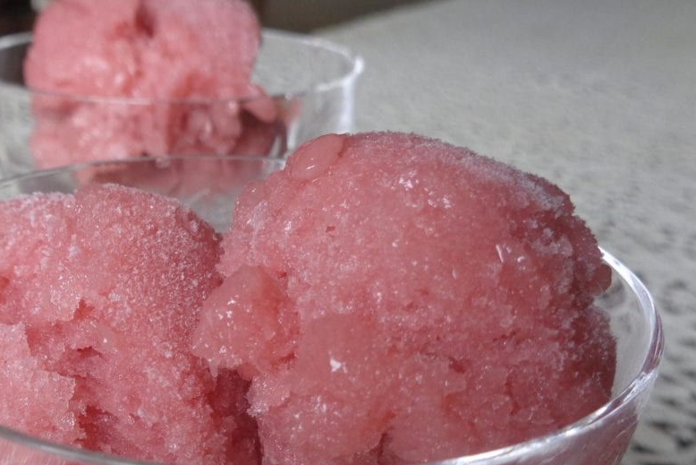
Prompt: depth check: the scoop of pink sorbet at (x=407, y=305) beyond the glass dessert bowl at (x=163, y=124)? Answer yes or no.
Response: no

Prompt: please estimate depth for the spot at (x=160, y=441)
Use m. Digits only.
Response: 0.201

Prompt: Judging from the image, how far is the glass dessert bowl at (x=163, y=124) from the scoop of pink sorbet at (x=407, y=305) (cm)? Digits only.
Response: 13.0

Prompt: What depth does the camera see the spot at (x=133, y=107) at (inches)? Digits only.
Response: 12.1

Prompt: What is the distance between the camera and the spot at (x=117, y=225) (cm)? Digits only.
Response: 20.7

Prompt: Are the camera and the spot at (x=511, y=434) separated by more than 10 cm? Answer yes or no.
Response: yes

